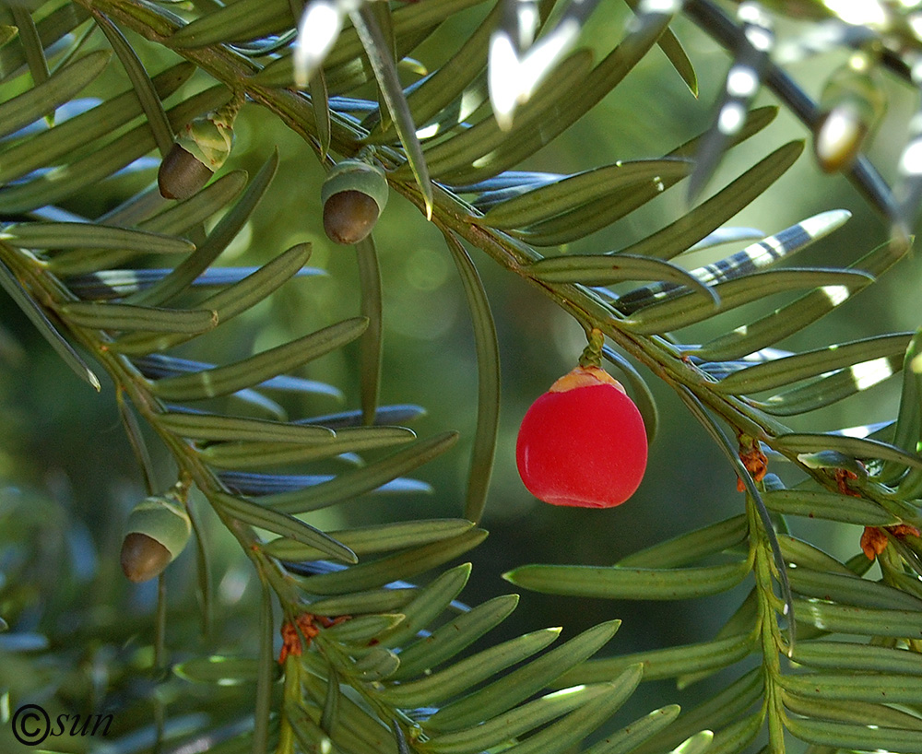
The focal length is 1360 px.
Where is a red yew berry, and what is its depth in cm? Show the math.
Pixel: (582, 441)
Edges: (569, 504), (598, 368)
Size in pixels = √((598 - 569)² + (504 - 368)²) = 139 px
Physical size ≈ 1.1 cm
Depth = focal length × physical size / size in pixels = 1360 × 1.1 / 139 = 10.8 cm
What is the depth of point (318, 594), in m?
0.128
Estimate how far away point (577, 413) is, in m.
0.109
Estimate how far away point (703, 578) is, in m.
0.118
